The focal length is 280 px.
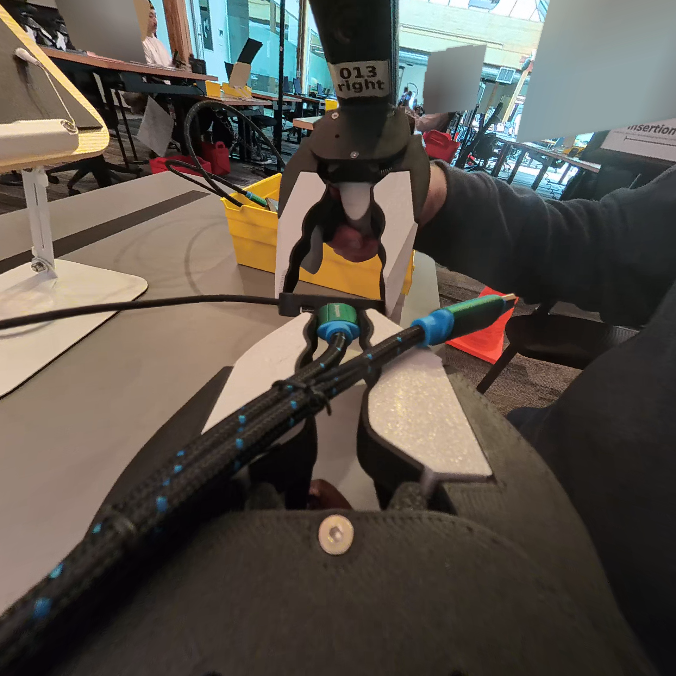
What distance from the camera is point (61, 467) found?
0.214 metres

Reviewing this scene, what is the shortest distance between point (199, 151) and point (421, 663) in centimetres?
389.1

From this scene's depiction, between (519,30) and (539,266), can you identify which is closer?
(539,266)

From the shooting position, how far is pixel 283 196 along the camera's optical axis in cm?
20.2

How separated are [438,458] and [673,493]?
19.3cm

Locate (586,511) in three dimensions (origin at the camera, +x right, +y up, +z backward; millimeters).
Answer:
(172, -120, -196)

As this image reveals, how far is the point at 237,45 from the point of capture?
16.183ft

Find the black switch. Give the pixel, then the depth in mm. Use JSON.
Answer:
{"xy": [292, 303], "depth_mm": 157}

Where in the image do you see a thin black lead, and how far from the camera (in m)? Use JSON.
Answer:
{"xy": [128, 305], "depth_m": 0.339}

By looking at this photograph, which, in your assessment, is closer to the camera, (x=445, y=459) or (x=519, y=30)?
(x=445, y=459)

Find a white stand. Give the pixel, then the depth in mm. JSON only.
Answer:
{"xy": [55, 278], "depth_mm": 364}

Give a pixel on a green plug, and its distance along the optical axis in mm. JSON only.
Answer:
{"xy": [336, 314], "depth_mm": 125}

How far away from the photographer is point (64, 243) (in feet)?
1.460

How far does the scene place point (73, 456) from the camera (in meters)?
0.220

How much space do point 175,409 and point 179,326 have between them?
0.123 meters

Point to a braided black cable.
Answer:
(205,450)

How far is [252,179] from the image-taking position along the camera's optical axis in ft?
10.957

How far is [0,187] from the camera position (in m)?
2.153

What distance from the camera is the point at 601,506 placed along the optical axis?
0.188 meters

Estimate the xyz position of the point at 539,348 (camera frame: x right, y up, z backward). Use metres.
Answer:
(0.222, -0.011, -0.313)

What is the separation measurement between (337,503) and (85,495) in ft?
0.597

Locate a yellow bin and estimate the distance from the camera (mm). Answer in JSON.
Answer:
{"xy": [252, 226], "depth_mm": 415}

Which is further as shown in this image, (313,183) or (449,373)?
(313,183)
